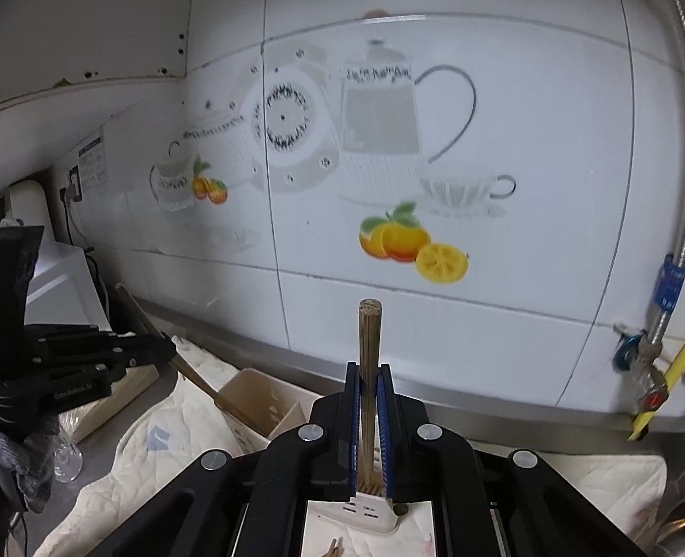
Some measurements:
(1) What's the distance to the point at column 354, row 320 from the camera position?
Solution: 12.9 in
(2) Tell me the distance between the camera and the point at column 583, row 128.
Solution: 6.3 in
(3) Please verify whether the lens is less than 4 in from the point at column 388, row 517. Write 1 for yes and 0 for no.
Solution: 0
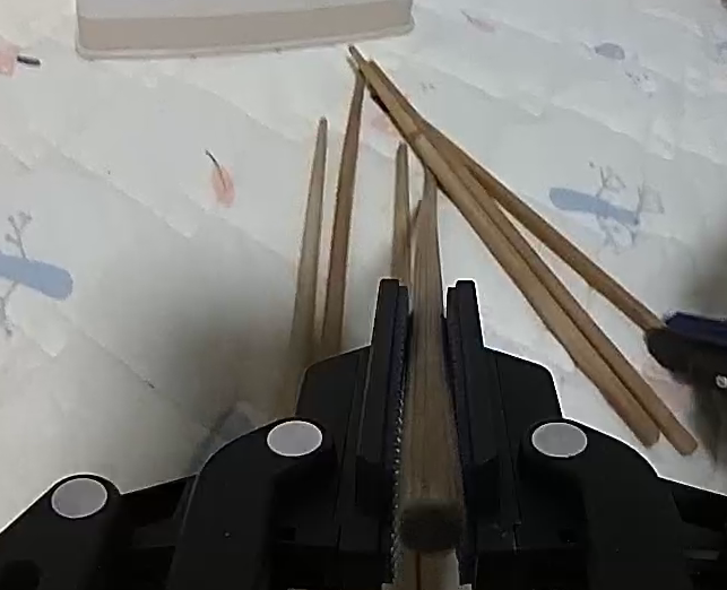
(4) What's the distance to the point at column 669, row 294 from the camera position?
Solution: 11.3 in
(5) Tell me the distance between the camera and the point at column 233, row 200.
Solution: 11.4 in
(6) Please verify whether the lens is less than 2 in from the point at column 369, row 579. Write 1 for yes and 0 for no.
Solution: 0
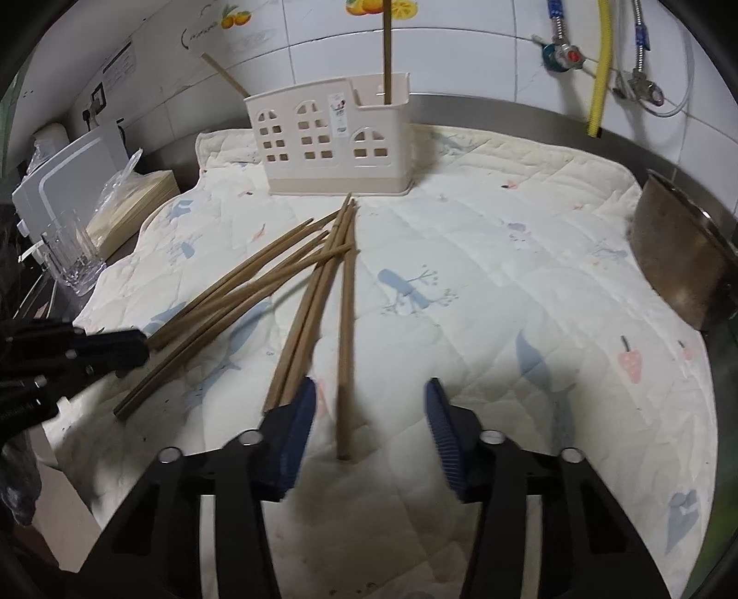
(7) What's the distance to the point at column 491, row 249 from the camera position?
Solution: 8.7 in
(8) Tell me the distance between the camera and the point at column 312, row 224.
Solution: 10.5 in
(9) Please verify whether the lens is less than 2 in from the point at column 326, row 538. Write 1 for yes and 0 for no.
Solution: 0
